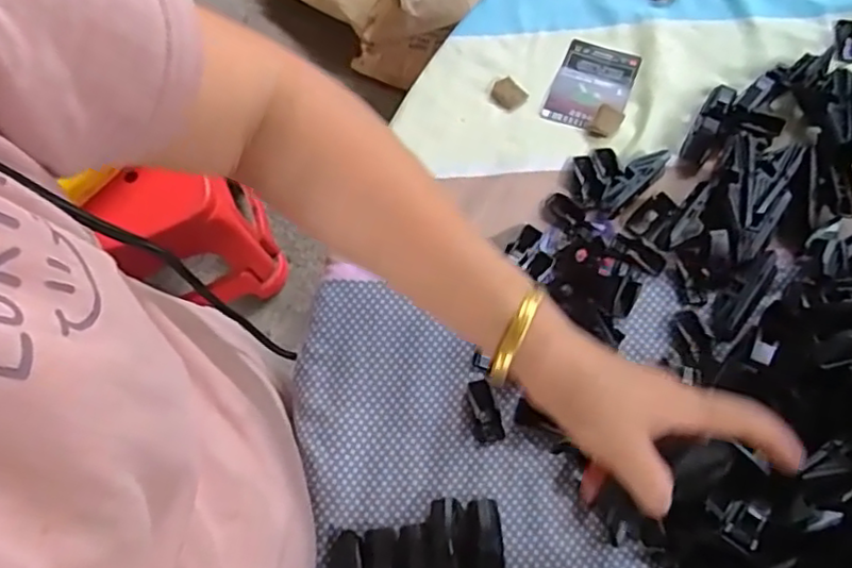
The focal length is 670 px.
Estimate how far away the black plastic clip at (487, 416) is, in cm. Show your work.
Opposite edges: (476, 380), (491, 444)
Physical span ≈ 4.5 cm
Span in the image = √((491 - 476)² + (444 - 380)²) = 66 px
Distance from the camera = focal length × physical span / span in the image = 670 × 4.5 / 66 = 45.7 cm
